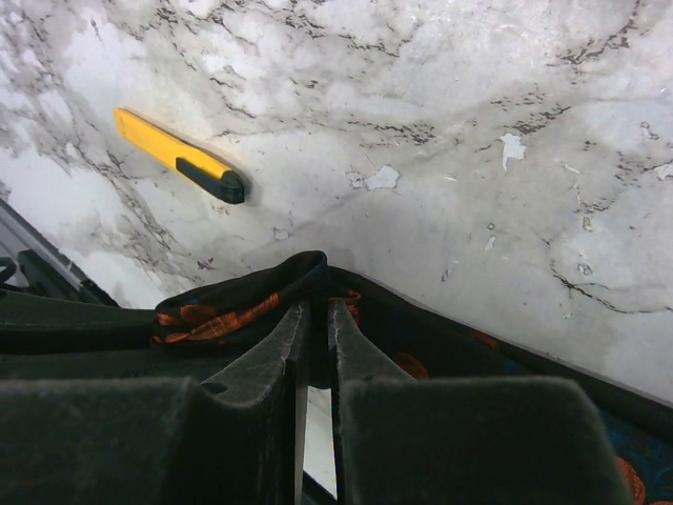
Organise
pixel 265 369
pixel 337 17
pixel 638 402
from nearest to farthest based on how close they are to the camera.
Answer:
pixel 265 369
pixel 638 402
pixel 337 17

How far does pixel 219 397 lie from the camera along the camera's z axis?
6.7 cm

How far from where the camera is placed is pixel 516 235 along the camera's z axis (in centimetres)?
11.7

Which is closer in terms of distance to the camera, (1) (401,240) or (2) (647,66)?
(2) (647,66)

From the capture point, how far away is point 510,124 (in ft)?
0.362

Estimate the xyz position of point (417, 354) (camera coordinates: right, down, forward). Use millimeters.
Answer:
(26, 33, 139)

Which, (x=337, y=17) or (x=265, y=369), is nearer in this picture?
(x=265, y=369)

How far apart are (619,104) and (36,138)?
343 millimetres

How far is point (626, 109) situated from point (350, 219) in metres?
0.085

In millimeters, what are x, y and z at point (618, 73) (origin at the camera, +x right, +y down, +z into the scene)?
(65, -42, 94)

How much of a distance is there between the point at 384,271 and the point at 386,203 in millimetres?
24

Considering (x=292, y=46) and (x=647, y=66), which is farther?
(x=292, y=46)

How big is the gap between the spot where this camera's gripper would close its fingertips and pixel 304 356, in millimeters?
27

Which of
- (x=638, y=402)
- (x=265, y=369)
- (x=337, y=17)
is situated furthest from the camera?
(x=337, y=17)

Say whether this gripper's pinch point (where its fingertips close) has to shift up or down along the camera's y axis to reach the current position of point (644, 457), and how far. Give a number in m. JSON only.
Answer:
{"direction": "down", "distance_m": 0.034}

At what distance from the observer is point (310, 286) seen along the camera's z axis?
0.139 meters

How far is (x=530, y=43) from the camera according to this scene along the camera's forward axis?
0.337ft

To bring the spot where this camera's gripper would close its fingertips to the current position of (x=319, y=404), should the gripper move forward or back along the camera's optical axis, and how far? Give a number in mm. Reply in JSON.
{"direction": "forward", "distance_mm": 36}

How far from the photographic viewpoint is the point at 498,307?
125 millimetres

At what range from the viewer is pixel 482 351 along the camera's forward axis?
12.6 cm

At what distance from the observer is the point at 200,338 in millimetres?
130

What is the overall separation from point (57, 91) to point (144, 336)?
0.688 ft

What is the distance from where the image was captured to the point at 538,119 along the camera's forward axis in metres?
0.106

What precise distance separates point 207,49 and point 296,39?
0.048 meters

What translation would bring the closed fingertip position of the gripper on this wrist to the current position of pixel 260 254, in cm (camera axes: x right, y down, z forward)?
(-2.9, -2.0, 3.3)

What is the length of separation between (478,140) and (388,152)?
0.029m

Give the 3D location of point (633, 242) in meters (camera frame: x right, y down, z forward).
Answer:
(0.073, -0.003, 0.101)
